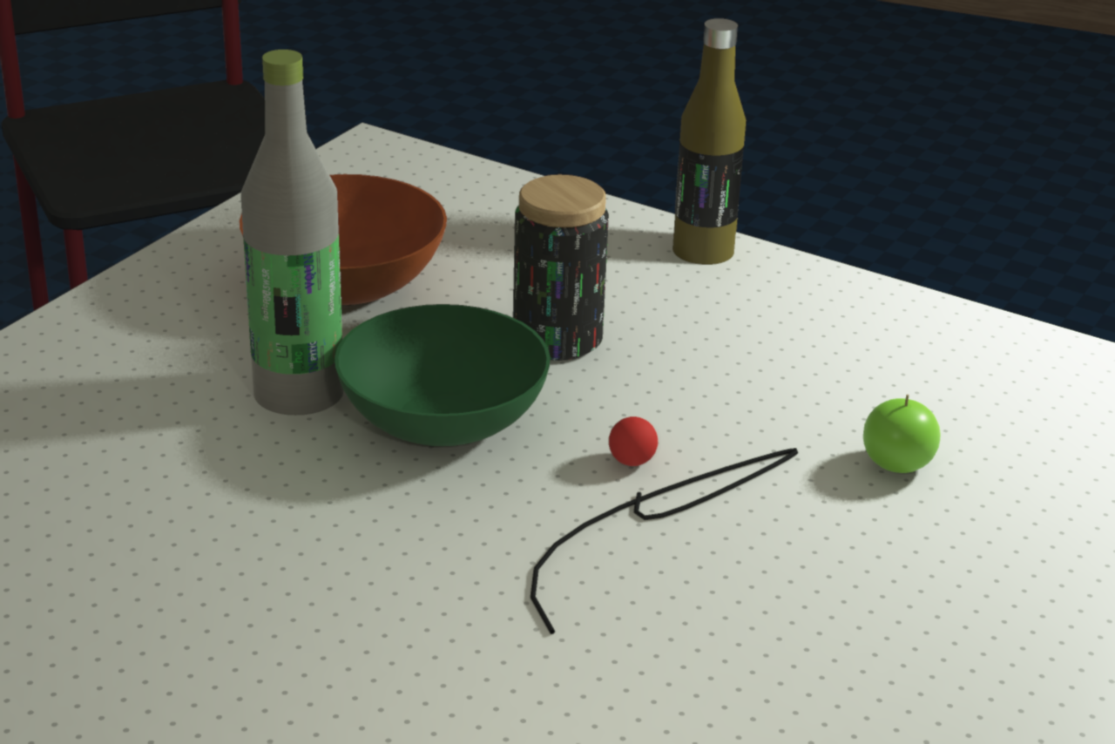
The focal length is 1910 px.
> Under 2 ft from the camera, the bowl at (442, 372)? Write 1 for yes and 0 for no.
0
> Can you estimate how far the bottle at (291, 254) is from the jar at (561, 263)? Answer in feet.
I get 0.8 ft.
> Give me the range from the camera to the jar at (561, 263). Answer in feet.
I'd estimate 5.3 ft.
